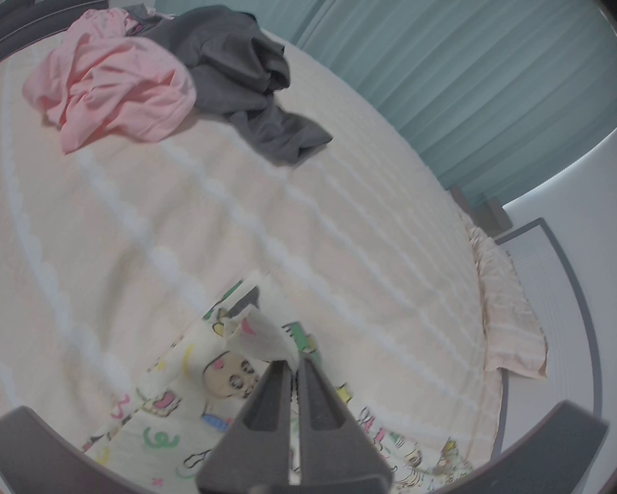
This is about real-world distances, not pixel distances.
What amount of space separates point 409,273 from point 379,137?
0.49 m

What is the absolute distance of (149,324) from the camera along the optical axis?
96 millimetres

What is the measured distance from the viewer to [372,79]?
0.93 metres

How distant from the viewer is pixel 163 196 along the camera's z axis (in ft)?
0.44

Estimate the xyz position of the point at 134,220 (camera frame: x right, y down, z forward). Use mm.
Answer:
(-131, -21, 114)

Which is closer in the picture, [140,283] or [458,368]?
[140,283]

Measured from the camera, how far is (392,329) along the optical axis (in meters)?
0.22

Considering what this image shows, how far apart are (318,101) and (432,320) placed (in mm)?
535

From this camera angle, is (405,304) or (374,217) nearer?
(405,304)

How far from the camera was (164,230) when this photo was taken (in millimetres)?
125

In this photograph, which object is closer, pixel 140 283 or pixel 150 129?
pixel 140 283

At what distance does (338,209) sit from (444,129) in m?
1.27

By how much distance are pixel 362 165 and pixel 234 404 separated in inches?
16.16

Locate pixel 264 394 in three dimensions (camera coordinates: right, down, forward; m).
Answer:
(-0.015, 0.053, 0.059)

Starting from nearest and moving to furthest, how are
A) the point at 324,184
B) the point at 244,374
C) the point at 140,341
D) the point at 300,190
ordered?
the point at 140,341, the point at 244,374, the point at 300,190, the point at 324,184

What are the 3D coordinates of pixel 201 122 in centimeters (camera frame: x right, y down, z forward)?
(-12.5, -15.0, 19.1)

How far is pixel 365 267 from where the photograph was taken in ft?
0.77

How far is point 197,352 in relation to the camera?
105mm

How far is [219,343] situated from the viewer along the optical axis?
0.381ft

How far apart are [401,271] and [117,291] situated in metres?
0.33

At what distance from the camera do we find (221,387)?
0.339 feet

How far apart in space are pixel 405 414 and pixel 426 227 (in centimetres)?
39.4

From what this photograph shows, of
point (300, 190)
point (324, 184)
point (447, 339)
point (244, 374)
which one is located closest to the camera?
point (244, 374)
